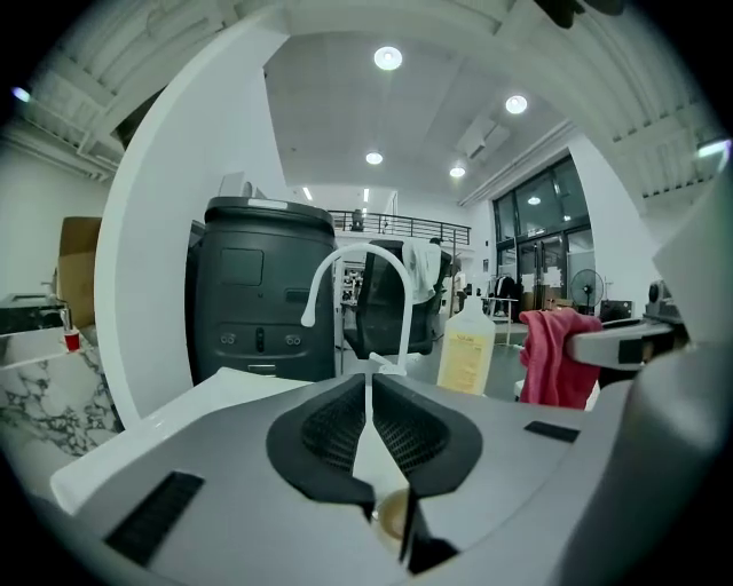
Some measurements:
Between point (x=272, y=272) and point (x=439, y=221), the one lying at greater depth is point (x=439, y=221).
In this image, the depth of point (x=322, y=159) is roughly 181.5 in.
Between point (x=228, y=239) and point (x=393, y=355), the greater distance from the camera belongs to point (x=393, y=355).
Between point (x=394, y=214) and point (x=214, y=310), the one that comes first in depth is point (x=214, y=310).
